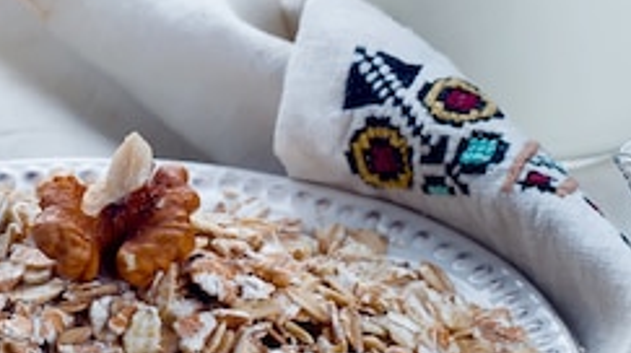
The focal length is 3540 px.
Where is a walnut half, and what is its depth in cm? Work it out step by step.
Pixel: (118, 227)
Edge pixels: (35, 234), (190, 219)
Apparent size = √((190 − 35)² + (234 − 219)²) = 156 px
Physical size ≈ 3.3 cm
Distance = focal length × physical size ÷ apparent size = 3540 × 3.3 ÷ 156 = 74.9 cm
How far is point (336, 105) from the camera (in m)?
0.811
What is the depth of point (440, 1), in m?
0.853
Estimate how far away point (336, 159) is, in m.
0.810
